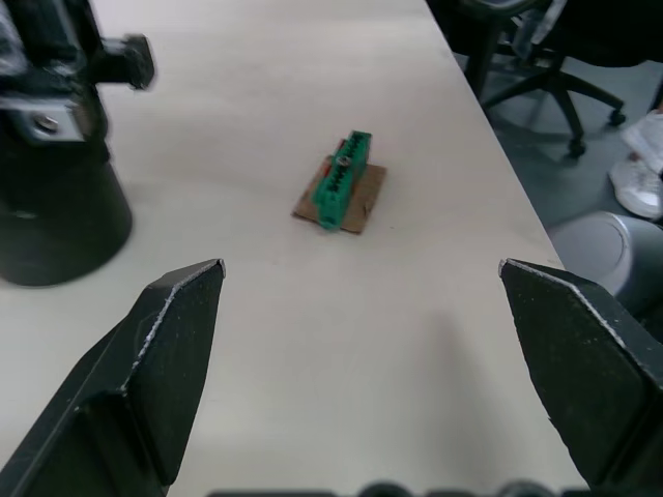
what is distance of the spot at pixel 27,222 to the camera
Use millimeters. Depth: 113 millimeters.
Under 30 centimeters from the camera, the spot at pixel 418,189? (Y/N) Y
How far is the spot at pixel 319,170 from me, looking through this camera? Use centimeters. The depth is 17.2 centimeters.
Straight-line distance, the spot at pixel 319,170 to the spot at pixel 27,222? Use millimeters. That's roughly 103 millimeters.
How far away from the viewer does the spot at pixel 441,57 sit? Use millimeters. Maybe 261 millimeters.
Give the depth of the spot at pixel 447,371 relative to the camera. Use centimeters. Close to 11.5 centimeters.
